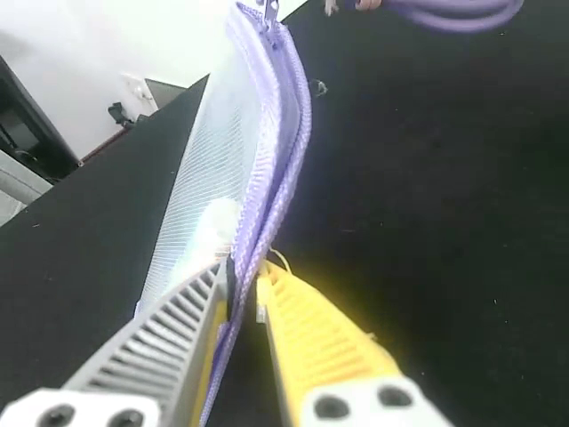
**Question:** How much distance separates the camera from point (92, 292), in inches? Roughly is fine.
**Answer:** 14 in

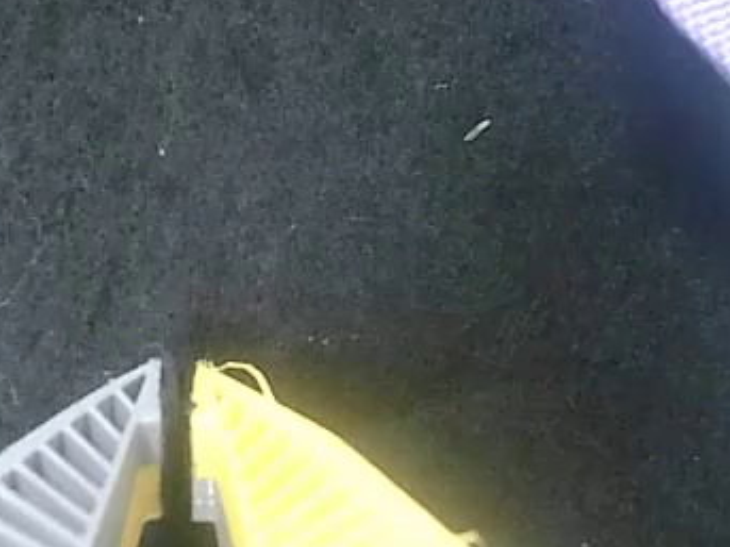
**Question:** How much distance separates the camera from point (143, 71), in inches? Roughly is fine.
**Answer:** 5 in

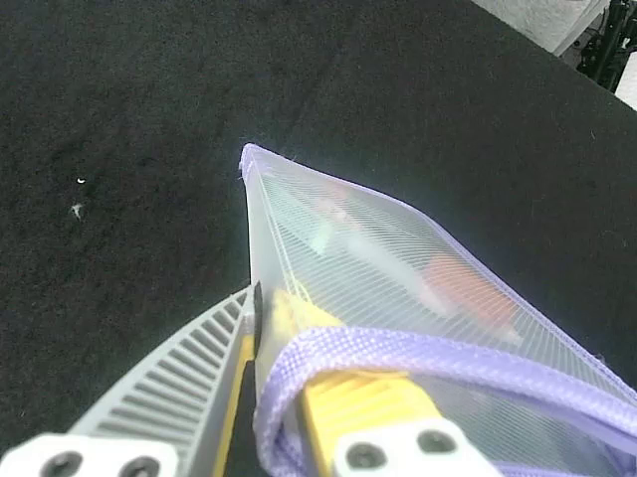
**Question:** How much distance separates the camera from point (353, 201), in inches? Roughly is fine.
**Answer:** 10 in

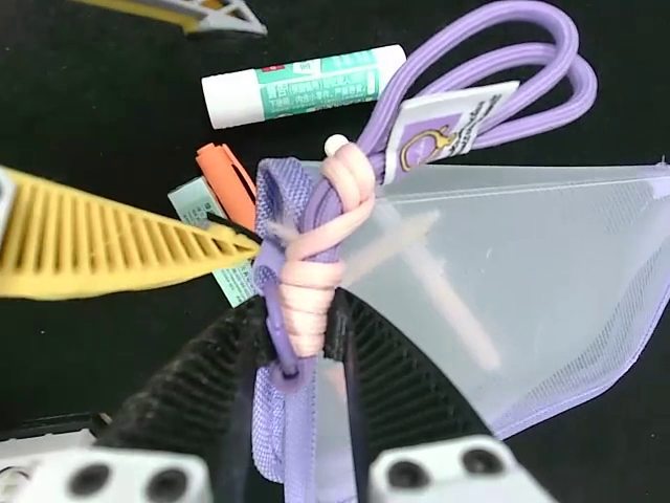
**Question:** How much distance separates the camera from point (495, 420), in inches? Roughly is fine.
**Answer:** 10 in

